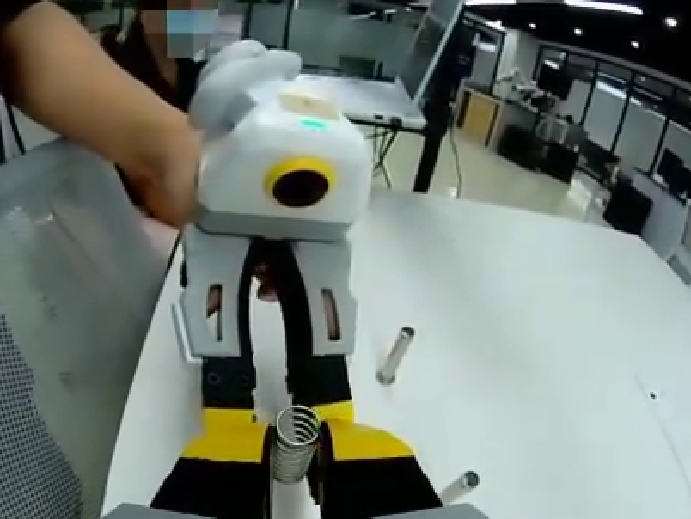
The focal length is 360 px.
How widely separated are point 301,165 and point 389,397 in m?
0.223

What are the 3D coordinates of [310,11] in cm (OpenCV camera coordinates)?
(-37.3, -377.8, 459.7)

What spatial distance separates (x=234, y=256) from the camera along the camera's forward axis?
0.159 meters

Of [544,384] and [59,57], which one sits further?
[544,384]

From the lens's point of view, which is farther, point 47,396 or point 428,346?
point 428,346

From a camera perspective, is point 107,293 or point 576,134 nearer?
point 107,293

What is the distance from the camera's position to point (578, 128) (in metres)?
4.384

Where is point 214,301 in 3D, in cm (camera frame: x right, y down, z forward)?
(-5.7, 1.9, 15.2)

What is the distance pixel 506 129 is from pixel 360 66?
2.334 m

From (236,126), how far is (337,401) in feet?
0.399

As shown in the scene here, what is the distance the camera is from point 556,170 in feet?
14.925

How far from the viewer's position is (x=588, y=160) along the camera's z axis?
14.593 feet

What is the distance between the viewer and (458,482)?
0.583ft

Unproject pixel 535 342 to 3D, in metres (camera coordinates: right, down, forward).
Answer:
(0.229, 0.095, 0.384)

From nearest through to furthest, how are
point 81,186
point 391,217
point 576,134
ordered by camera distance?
point 81,186 → point 391,217 → point 576,134

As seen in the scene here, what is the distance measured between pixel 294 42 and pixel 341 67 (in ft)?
2.669

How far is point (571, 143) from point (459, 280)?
18.081ft

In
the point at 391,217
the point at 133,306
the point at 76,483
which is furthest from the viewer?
the point at 391,217

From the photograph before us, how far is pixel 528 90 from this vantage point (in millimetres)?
4436

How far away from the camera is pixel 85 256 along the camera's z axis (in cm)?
23.9

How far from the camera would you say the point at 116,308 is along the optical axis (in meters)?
0.267

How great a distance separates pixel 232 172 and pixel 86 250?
0.680ft

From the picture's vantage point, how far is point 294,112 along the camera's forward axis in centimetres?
12.3
